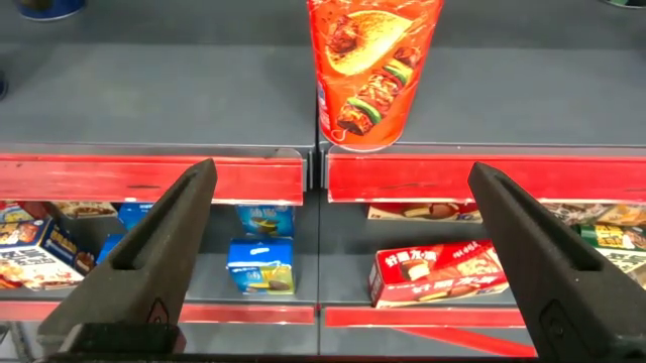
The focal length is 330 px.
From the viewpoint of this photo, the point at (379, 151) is 246 mm away.
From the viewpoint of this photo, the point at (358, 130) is 231 mm away.
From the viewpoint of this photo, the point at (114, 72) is 309 mm away.
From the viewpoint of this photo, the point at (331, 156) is 247 mm away.
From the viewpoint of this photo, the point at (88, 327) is 61 mm away.
